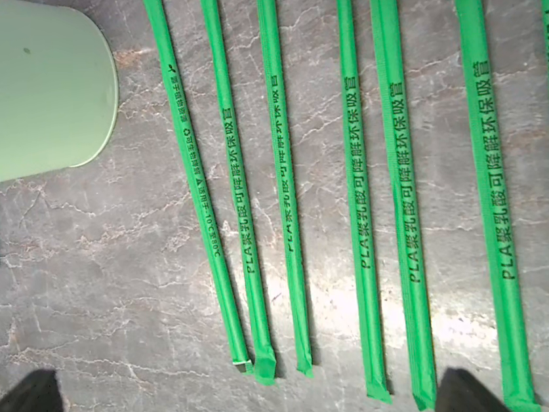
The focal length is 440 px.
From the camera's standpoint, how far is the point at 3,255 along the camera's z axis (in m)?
0.37

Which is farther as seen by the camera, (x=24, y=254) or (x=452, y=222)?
(x=24, y=254)

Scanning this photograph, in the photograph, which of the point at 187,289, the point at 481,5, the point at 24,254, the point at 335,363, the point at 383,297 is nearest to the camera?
the point at 481,5

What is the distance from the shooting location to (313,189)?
0.24m

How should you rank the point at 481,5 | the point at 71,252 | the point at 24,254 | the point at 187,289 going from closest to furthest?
the point at 481,5
the point at 187,289
the point at 71,252
the point at 24,254

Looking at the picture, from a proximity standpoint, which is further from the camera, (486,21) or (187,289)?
(187,289)

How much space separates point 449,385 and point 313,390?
0.601 ft

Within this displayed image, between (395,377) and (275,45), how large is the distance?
0.17 meters

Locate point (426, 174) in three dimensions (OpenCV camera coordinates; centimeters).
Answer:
(7.1, -1.5, 21.4)

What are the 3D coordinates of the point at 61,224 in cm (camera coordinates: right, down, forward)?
(-16.3, 1.2, 32.9)

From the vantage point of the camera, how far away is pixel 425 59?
7.93 inches

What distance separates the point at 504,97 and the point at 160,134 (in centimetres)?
18.8

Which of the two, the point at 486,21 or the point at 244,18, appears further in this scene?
the point at 244,18

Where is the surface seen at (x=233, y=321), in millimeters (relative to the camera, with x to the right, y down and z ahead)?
(-26, 63, 275)

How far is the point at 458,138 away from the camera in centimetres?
20.4

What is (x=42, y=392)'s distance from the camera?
94 mm

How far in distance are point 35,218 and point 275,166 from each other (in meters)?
0.21

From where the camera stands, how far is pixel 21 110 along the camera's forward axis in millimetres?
221

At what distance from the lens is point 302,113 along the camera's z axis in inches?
9.10

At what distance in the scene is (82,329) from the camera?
1.122ft

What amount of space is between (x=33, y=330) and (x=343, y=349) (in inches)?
10.53

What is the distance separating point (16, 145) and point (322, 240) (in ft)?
0.56

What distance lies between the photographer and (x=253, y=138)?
0.25m
